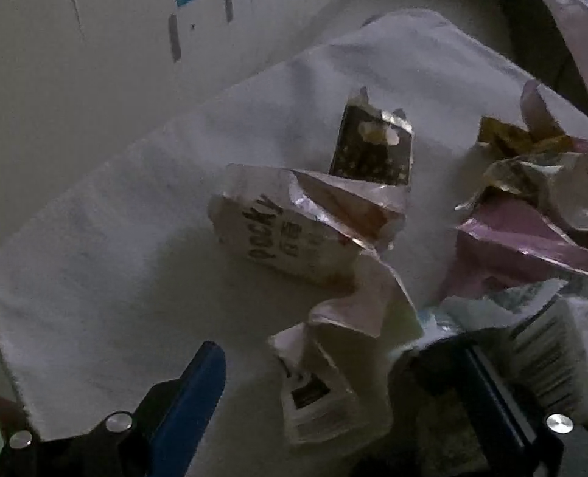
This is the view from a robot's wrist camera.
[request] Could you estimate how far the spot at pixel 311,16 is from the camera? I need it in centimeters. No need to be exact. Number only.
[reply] 105
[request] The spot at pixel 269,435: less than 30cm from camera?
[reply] yes
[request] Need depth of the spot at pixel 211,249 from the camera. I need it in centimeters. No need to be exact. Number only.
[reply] 21
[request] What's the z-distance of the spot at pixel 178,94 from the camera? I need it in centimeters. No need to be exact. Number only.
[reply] 63
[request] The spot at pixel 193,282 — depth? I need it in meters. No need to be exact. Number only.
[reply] 0.20
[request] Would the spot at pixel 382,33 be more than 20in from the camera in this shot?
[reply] no
